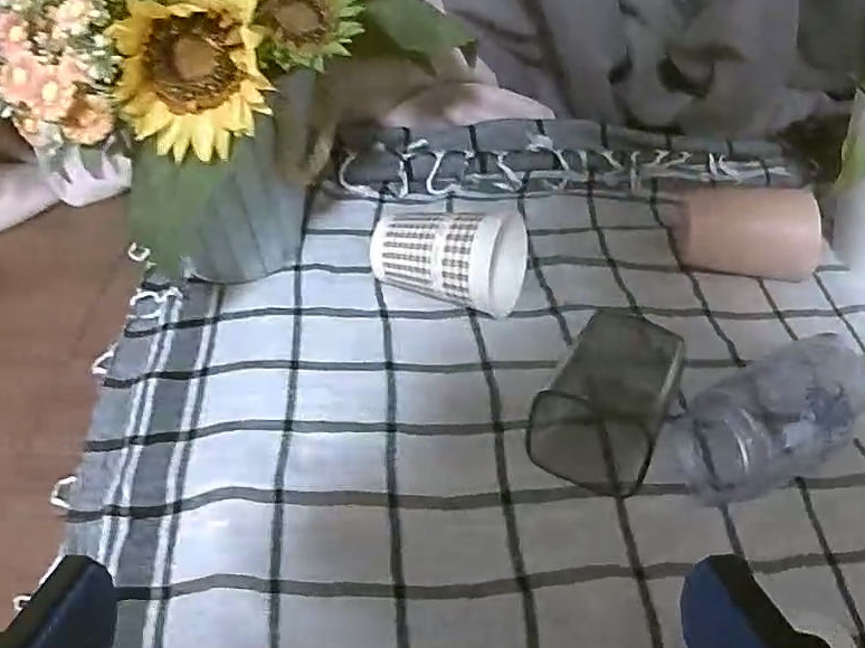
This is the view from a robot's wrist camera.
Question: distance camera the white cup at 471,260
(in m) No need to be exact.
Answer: 0.42 m

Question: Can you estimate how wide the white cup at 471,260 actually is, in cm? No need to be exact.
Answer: 6 cm

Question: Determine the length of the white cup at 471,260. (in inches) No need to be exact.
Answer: 4 in

